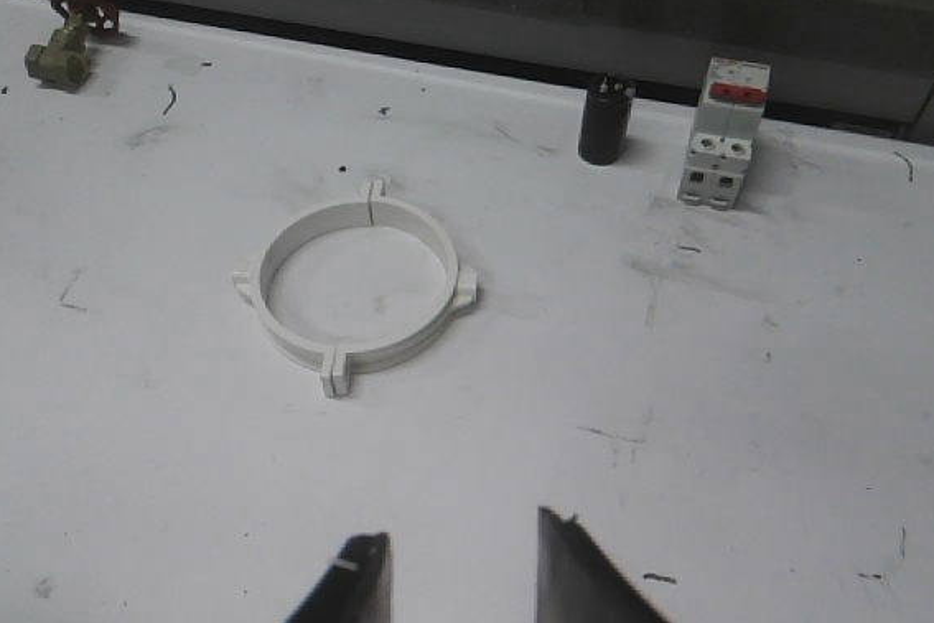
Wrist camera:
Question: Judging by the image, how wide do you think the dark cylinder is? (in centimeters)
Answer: Maybe 2.7 cm.

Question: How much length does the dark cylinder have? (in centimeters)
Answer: About 5.5 cm.

